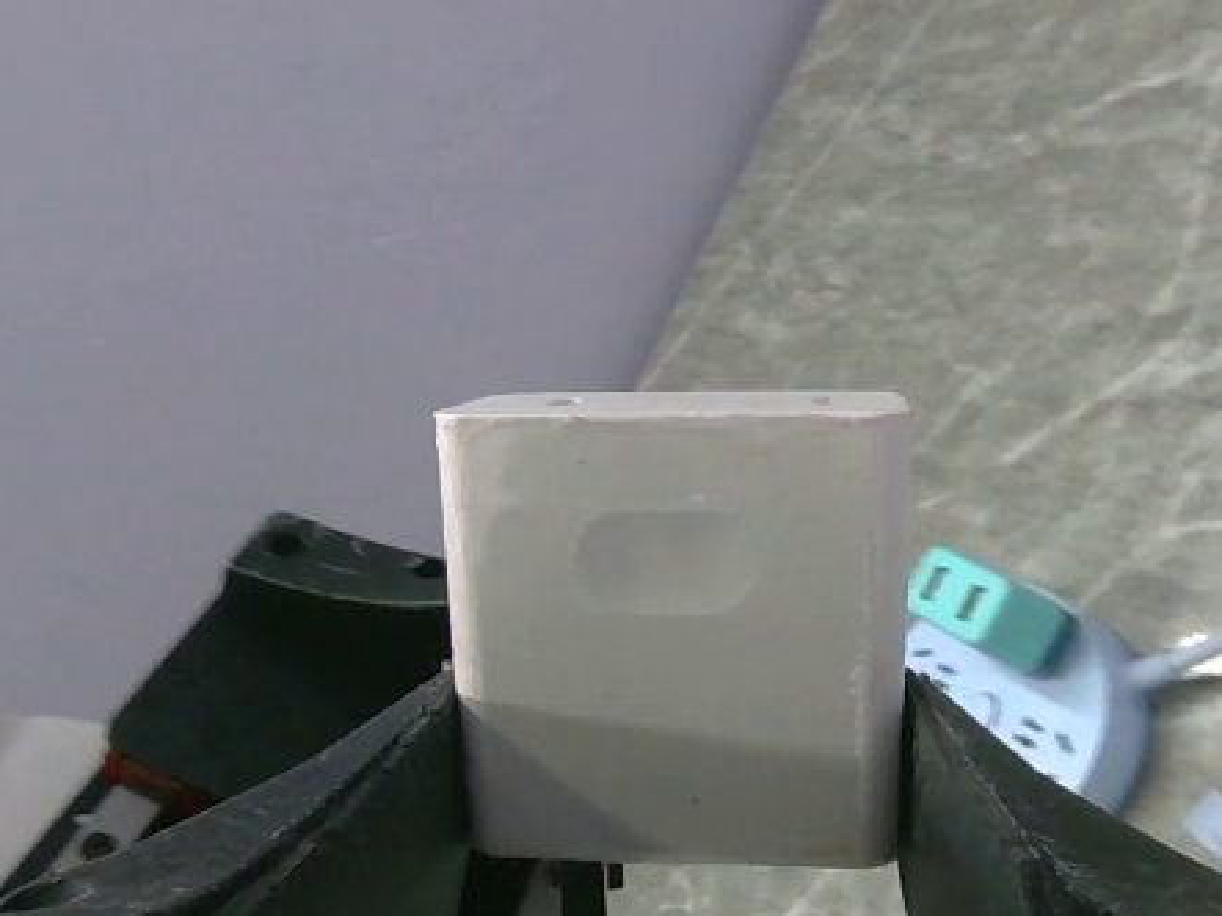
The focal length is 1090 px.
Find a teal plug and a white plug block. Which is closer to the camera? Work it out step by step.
Teal plug: at (991, 613), depth ~ 35.1 cm
White plug block: at (679, 566), depth ~ 12.2 cm
Compare the depths: 12.2 < 35.1
Answer: white plug block
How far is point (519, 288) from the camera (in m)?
0.704
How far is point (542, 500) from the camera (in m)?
0.123
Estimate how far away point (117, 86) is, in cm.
55.8
